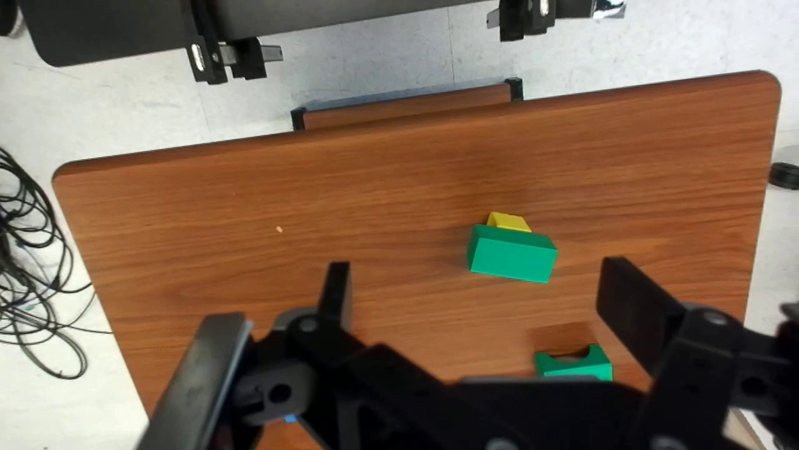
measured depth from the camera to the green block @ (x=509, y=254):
34cm.
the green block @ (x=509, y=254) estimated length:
6cm.
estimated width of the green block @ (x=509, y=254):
4cm.
